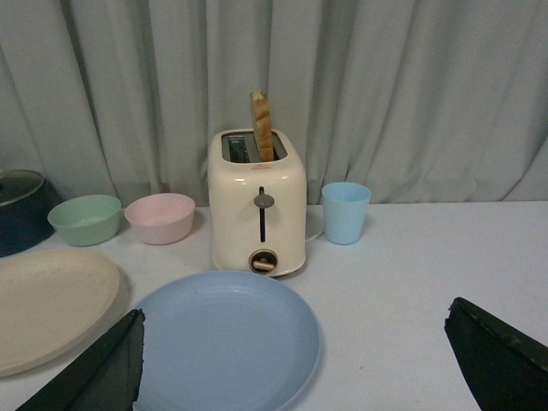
In the end effector's frame, what displacement reaches the light blue round matte plate at x=232, y=337 in centimeters?
Answer: left: 2.9cm, down: 25.6cm, forward: 23.4cm
